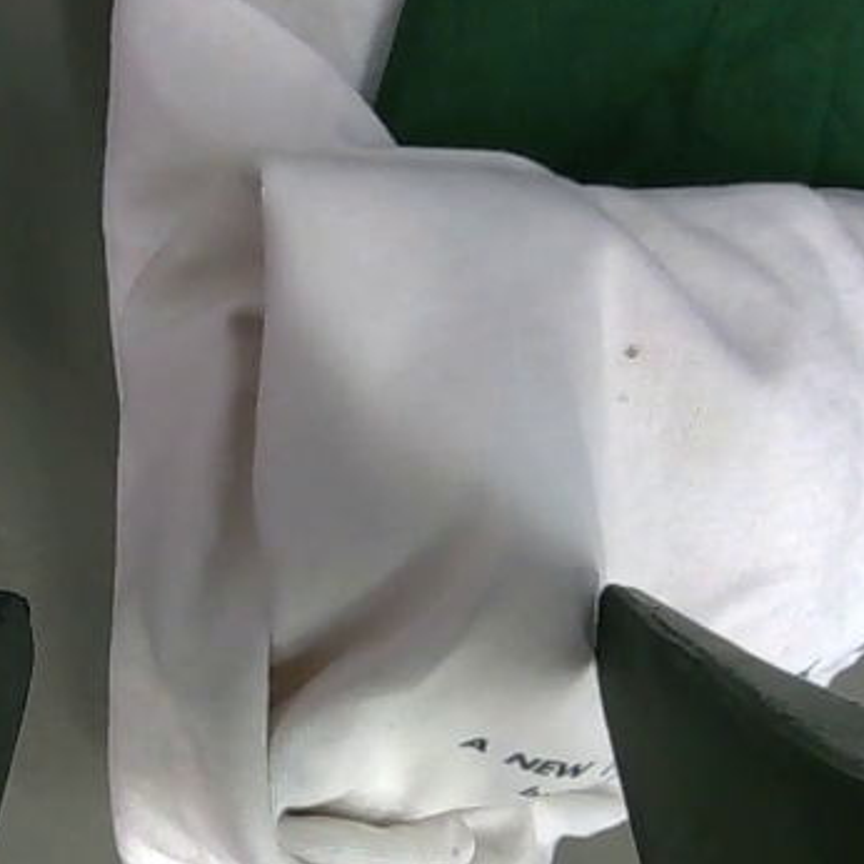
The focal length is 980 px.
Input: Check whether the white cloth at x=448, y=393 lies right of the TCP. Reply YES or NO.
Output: YES.
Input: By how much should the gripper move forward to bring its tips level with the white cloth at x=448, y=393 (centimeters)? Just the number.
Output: 1.1
